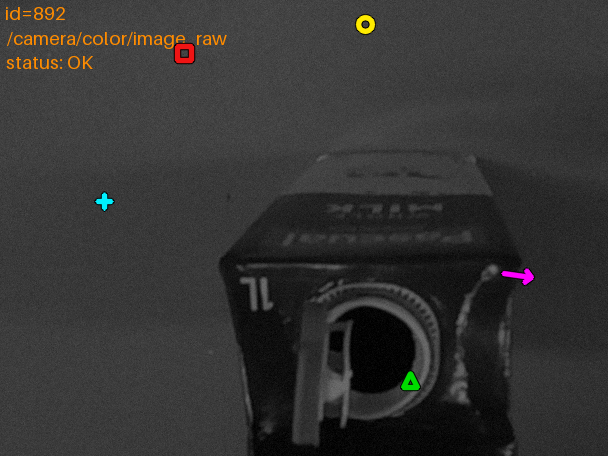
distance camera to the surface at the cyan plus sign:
38 cm
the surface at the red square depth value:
36 cm
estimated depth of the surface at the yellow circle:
35 cm
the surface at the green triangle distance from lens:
18 cm
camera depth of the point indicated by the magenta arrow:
36 cm
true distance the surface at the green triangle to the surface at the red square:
23 cm
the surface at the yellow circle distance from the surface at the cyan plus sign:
15 cm
